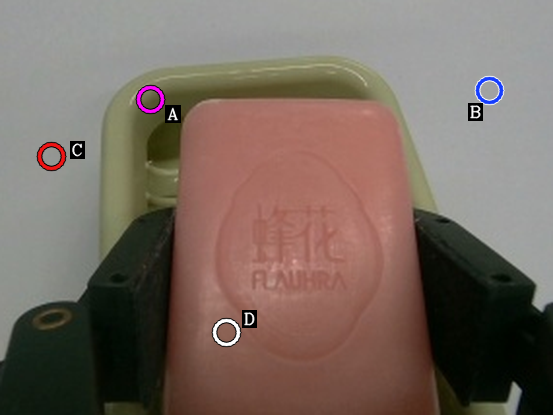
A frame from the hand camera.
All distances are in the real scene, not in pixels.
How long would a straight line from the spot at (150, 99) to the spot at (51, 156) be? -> 5.0 centimeters
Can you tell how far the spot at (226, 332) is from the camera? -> 7.5 centimeters
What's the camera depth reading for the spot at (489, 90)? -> 17.3 centimeters
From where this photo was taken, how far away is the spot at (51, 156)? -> 14.2 centimeters
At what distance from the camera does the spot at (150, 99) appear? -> 11.9 centimeters
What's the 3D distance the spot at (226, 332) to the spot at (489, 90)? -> 15.1 centimeters
